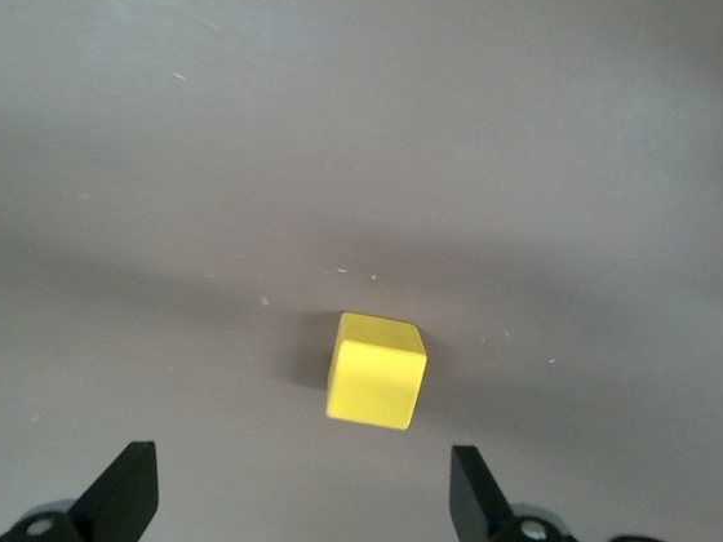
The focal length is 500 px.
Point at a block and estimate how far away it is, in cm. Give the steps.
Location: (376, 371)
Endpoints: (368, 423), (386, 319)
Span in the image = √((386 − 368)² + (423 − 319)²) = 106 px
Actual span ≈ 6.5 cm
Depth = focal length × actual span / span in the image = 500 × 6.5 / 106 = 30.7 cm
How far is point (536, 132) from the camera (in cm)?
29.2
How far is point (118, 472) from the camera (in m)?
0.129
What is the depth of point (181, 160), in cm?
30.2
